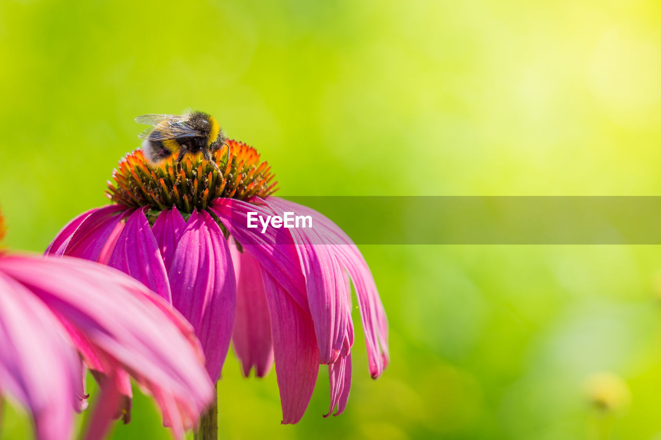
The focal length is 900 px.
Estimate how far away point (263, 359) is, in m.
0.206
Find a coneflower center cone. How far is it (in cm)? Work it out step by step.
Pixel: (190, 179)
Opposite edges: (108, 187), (272, 174)
Size in pixels = sqrt((272 - 108)**2 + (187 - 174)**2) = 165 px
True size ~ 3.4 cm
Distance = focal length * true size / size in pixels = 900 * 3.4 / 165 = 18.5 cm
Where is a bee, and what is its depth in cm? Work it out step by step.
Pixel: (181, 136)
Opposite edges: (138, 136), (226, 137)
Size in pixels = sqrt((226 - 138)**2 + (137 - 136)**2) = 88 px
True size ~ 1.9 cm
Distance = focal length * true size / size in pixels = 900 * 1.9 / 88 = 19.4 cm
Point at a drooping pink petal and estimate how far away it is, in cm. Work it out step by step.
Pixel: (359, 281)
Opposite edges: (306, 206), (387, 364)
Size in pixels = sqrt((387 - 306)**2 + (364 - 206)**2) = 178 px
True size ~ 3.6 cm
Distance = focal length * true size / size in pixels = 900 * 3.6 / 178 = 18.2 cm
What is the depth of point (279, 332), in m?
0.163
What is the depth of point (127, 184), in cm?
18.5
